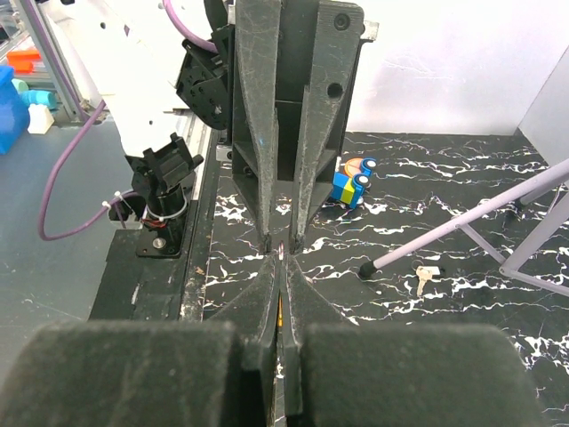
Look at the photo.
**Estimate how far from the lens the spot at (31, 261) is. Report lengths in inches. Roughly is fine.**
21

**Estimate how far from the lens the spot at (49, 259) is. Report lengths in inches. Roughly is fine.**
21

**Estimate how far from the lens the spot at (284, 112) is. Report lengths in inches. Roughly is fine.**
8

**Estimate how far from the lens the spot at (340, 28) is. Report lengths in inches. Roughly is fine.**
7

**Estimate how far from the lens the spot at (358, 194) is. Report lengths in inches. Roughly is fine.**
24

